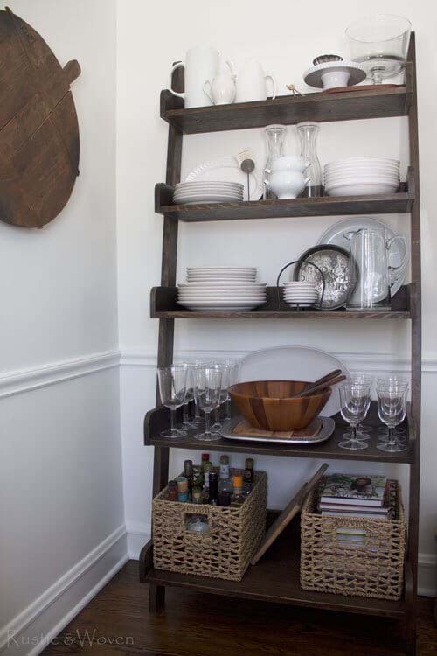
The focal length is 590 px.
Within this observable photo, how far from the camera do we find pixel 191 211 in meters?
1.93

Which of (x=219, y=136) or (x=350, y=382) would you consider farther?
(x=219, y=136)

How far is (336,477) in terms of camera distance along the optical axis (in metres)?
2.03

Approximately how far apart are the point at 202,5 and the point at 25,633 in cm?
218

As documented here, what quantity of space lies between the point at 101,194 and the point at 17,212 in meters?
0.59

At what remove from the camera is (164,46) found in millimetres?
2219

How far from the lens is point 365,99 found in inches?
73.0

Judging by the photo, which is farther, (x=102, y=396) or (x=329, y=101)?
(x=102, y=396)

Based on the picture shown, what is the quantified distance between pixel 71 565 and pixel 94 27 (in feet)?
6.14

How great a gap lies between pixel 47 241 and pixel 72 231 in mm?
162

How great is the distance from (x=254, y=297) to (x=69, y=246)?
0.64 meters

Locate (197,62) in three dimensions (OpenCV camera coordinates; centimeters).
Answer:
(-7, -88, 197)

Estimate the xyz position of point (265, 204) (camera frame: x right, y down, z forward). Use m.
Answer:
(0.15, -0.39, 1.87)

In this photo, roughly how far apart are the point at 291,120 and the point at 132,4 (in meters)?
0.79

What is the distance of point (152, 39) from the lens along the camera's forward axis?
2230 mm

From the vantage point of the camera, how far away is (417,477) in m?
1.77

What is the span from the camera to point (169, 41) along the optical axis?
2.21 metres

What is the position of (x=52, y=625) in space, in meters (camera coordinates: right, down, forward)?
(-0.52, 0.94, 1.87)

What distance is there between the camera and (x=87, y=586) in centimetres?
208

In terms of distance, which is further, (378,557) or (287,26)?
(287,26)

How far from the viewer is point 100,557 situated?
2.18 m
